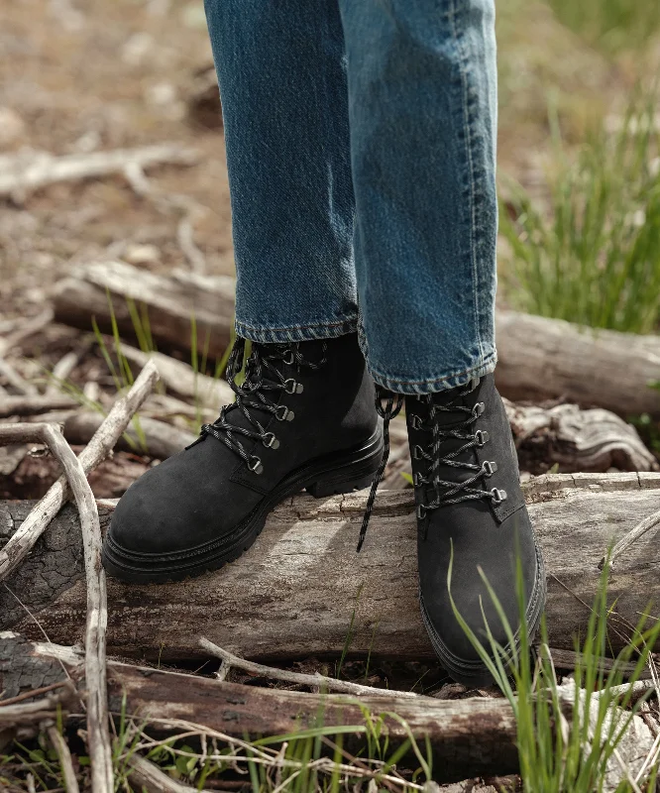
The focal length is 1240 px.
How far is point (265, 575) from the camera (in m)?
1.10
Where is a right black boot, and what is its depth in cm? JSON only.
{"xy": [252, 461], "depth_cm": 109.8}
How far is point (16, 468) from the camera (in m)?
1.30
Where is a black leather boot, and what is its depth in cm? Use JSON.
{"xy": [470, 523], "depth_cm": 105.0}
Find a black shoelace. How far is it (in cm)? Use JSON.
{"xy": [437, 454], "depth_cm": 106.0}
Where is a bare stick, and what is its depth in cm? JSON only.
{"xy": [296, 675], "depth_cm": 104.0}
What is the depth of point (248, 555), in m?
1.11
